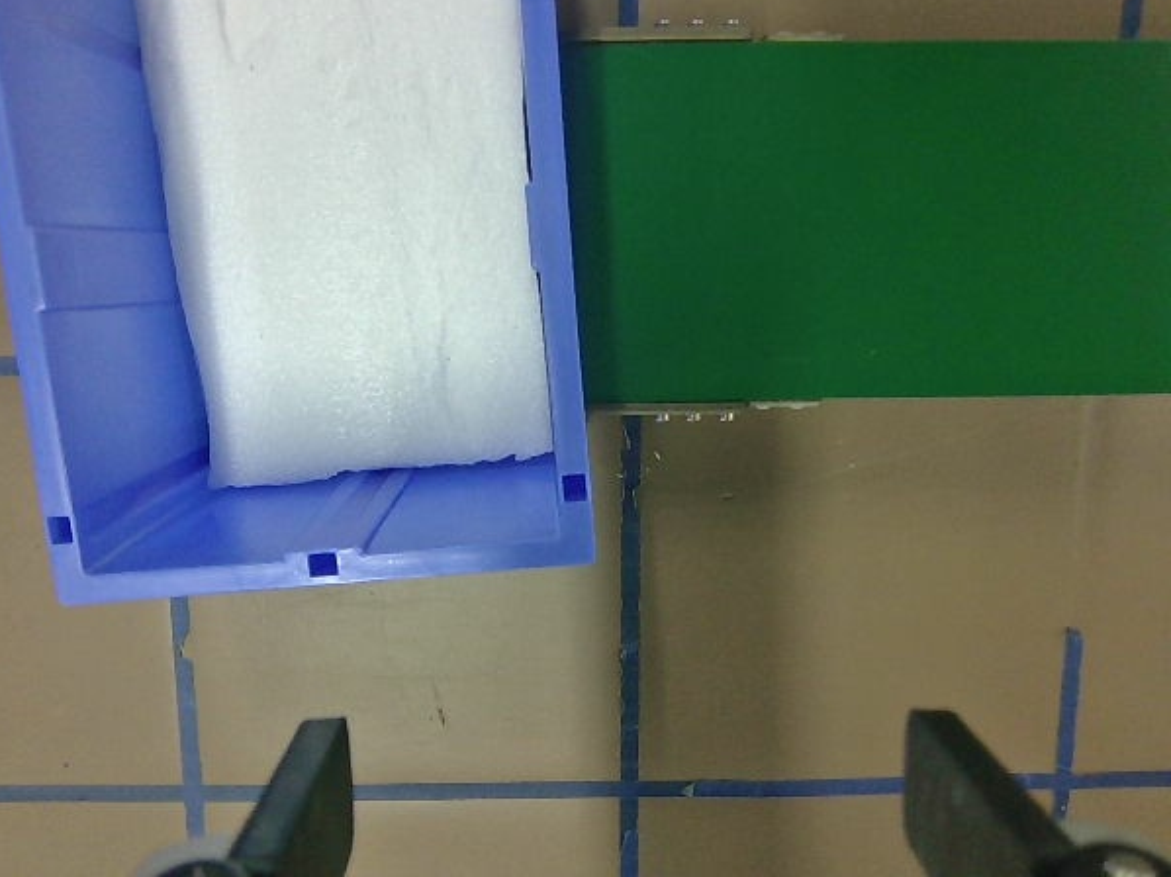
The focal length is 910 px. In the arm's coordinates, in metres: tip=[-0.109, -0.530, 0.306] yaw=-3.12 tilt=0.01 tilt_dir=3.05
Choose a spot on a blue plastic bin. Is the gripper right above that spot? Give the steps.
Blue plastic bin: pixel (141, 529)
Where the gripper would land: (582, 514)
Error right in the picture ≈ -0.179 m
Error up in the picture ≈ -0.012 m
Picture right, in the arm's axes = (cos(yaw), sin(yaw)) = (cos(-3.12), sin(-3.12)) = (-1.000, -0.022)
Picture up, in the arm's axes = (-sin(yaw), cos(yaw)) = (0.022, -1.000)
Move = error right × picture right + error up × picture up = -0.179 × (-1.000, -0.022) + (-0.012) × (0.022, -1.000) = (0.179, 0.016) m
Goal = tip + move = (-0.109, -0.530) + (0.179, 0.016) = (0.070, -0.514) m
Length of the move = √(0.179² + 0.016²) = 0.180 m
Lined up (within 0.02 m)? 0.180 ≥ 0.02, so no
